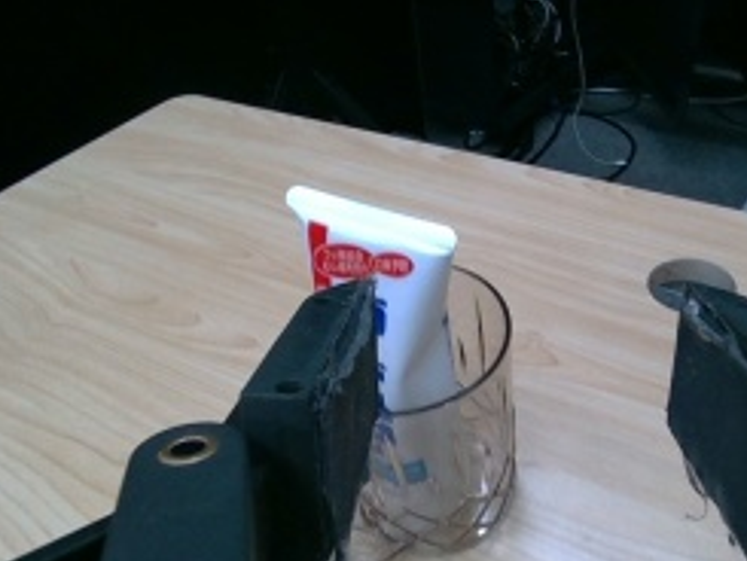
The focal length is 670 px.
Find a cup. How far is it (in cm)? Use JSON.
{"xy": [434, 516], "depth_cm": 25.5}
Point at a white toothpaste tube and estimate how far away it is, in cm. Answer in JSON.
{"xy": [385, 245], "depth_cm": 19.0}
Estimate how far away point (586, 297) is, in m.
0.386
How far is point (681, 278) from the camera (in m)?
0.396
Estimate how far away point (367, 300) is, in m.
0.102
